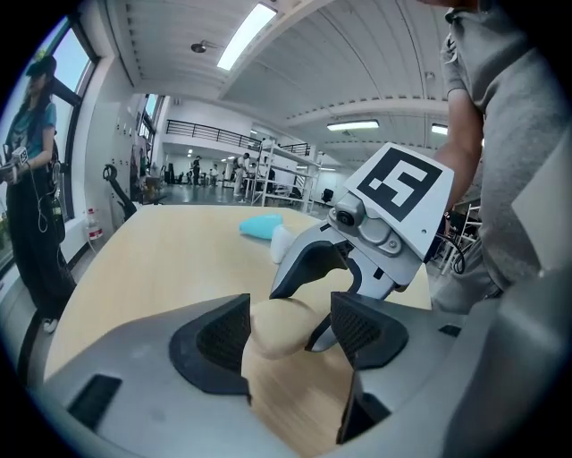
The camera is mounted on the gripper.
The distance from the camera to the spot at (371, 283) is 11.3 cm.
Of the two, the spot at (317, 144) and the spot at (293, 281), the one nearest the camera is the spot at (293, 281).
The spot at (399, 169) is at a depth of 10.5 cm.
Of the spot at (404, 246) and the spot at (357, 122), the camera is closer to the spot at (404, 246).
The spot at (307, 106) is at a depth of 241.4 cm.
As the crow flies, the spot at (317, 144) to the spot at (404, 246) is 522.5 cm.
